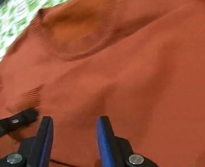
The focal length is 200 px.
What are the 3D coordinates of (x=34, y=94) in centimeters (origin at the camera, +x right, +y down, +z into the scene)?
(-10.2, 1.8, 27.9)

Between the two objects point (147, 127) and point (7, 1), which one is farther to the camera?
point (7, 1)

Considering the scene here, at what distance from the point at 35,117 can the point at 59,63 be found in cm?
8.7

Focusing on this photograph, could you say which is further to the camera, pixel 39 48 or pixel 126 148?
pixel 39 48

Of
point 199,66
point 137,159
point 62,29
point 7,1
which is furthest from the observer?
point 7,1

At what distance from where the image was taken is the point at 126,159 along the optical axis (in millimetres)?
84

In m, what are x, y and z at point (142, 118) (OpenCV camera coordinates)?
(0.038, 0.034, 0.183)

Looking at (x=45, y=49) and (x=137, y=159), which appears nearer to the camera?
(x=137, y=159)

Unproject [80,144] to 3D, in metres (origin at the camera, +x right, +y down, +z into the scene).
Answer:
(-0.024, 0.071, 0.217)

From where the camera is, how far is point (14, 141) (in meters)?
0.272

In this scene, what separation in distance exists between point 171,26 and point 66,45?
6.04 inches

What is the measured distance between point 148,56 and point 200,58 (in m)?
0.055

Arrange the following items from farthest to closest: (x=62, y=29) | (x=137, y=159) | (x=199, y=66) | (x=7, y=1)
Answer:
(x=7, y=1) > (x=62, y=29) > (x=199, y=66) > (x=137, y=159)

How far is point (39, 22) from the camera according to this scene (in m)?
0.298

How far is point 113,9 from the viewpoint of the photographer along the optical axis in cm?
22.8

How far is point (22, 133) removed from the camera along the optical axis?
254 millimetres

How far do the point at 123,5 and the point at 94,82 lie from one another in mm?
99

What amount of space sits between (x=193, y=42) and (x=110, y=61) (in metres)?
0.098

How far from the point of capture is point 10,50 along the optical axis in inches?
13.62

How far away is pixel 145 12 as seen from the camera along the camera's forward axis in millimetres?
213

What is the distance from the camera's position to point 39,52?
1.004 feet

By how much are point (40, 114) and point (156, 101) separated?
16.2 cm

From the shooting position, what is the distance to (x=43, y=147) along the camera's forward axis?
8.7cm
